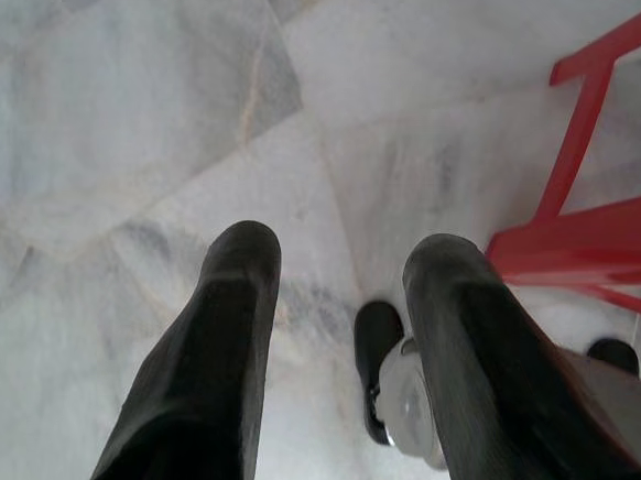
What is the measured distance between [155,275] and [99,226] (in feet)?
0.393

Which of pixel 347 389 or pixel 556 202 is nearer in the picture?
pixel 556 202

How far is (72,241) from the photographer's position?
0.686 meters

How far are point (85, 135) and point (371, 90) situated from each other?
17.87 inches

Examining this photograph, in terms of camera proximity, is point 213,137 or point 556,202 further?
point 213,137

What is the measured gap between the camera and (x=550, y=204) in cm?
53.6

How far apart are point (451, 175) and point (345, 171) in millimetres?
156

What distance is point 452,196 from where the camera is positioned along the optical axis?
66.1cm

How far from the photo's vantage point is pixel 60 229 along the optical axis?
0.688 metres

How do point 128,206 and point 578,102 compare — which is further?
point 128,206

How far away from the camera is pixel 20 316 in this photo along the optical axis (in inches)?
26.99

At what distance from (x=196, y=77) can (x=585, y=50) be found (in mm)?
554

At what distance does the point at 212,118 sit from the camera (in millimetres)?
683

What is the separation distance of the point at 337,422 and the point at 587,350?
37.3cm

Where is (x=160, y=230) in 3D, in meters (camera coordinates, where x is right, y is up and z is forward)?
(-0.246, 0.014, 0.679)

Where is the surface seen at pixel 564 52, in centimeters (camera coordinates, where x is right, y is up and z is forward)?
(36.3, 28.0, 66.7)

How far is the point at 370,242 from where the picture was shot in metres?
0.662

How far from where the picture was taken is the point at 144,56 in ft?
2.282

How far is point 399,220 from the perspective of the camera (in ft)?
2.172

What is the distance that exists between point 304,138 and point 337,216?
0.129 meters

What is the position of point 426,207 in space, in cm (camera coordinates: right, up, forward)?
(15.5, 4.8, 66.2)
